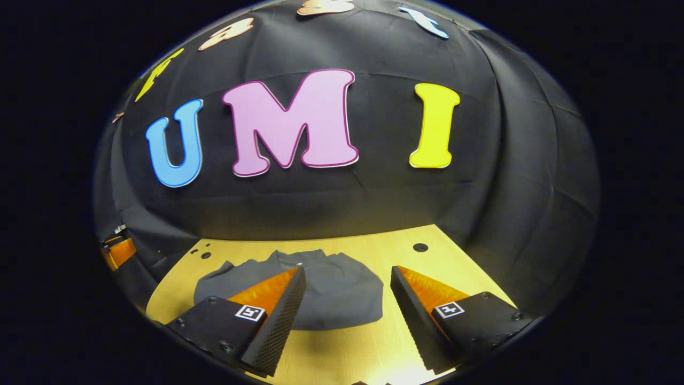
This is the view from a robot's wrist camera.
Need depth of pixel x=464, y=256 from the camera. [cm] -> 43.9 cm.
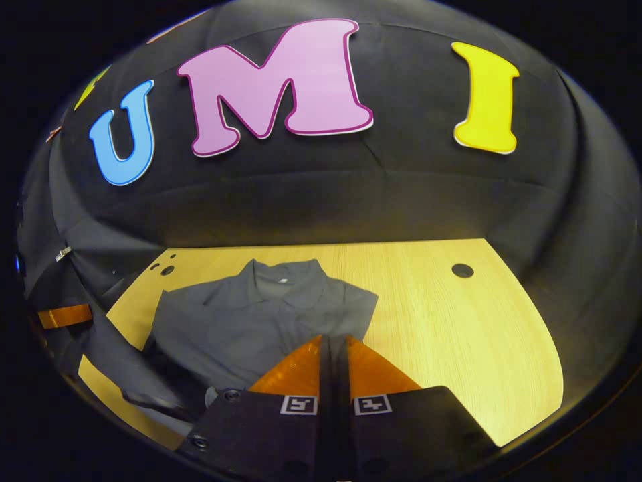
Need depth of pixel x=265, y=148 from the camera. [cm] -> 36.5 cm.
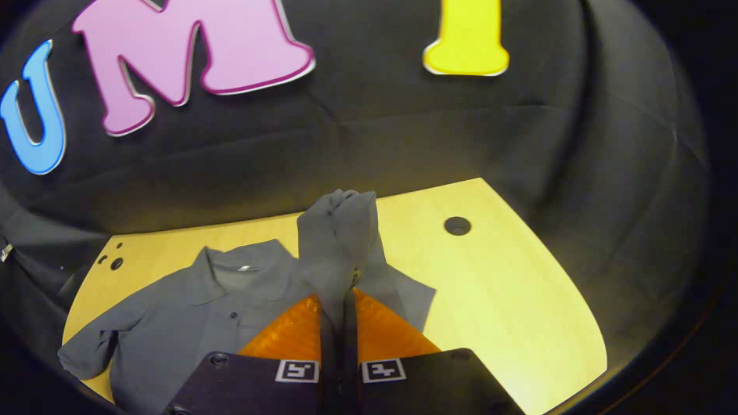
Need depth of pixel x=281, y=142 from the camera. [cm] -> 36.4 cm.
